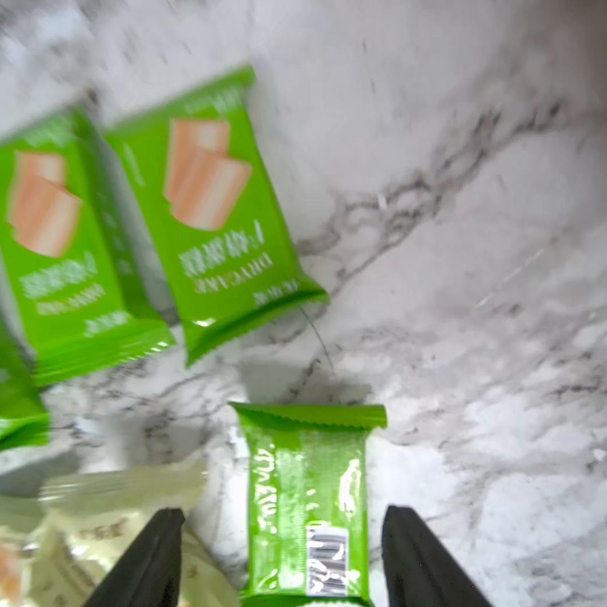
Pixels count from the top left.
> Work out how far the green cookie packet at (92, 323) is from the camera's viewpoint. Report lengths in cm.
13.2 centimetres.
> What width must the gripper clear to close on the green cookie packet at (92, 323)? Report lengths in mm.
43 millimetres.
